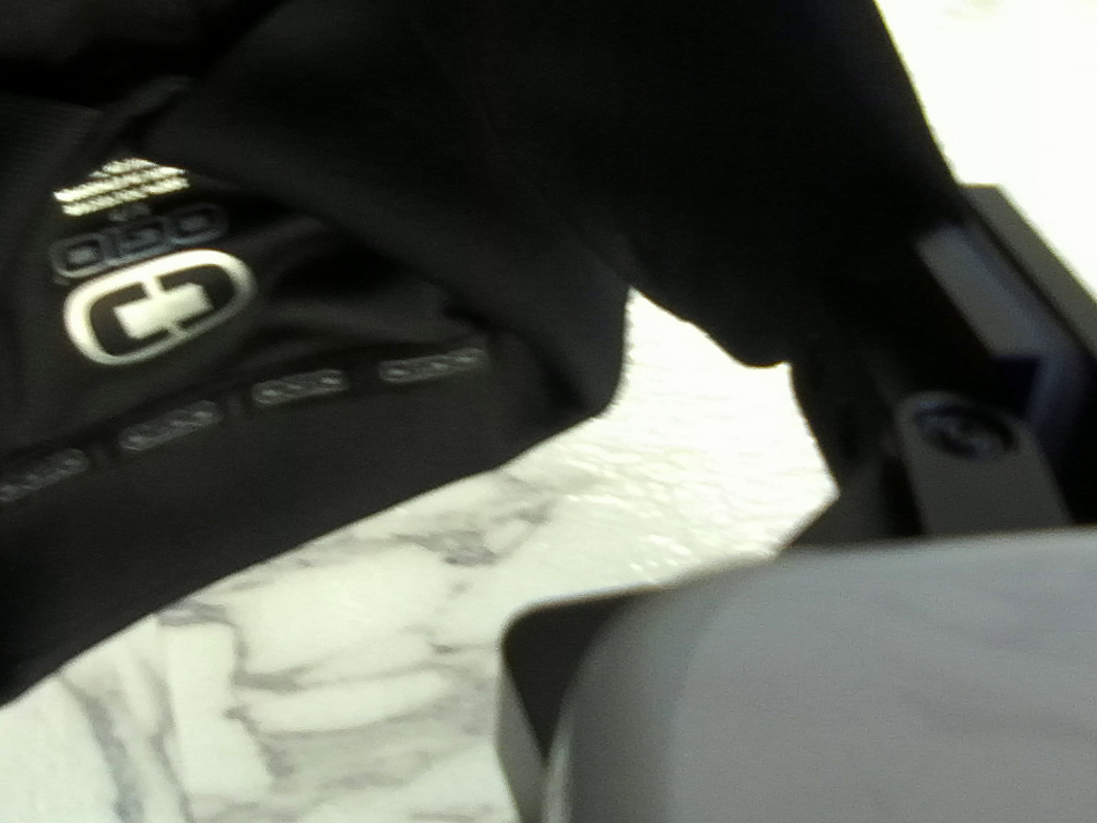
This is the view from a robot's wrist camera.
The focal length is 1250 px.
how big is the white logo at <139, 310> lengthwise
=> 4.0 cm.
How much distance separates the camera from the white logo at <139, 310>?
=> 26.4 cm.
